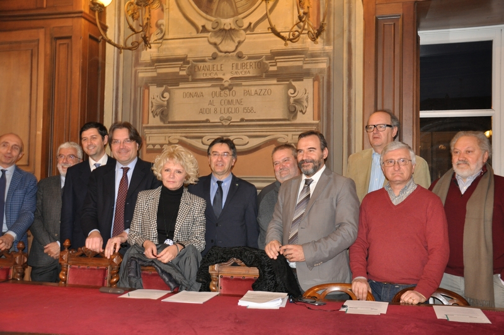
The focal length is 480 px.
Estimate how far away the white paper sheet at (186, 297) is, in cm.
231.6
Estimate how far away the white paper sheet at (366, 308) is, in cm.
211.5
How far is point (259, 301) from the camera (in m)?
2.18
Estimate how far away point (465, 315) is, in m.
2.00
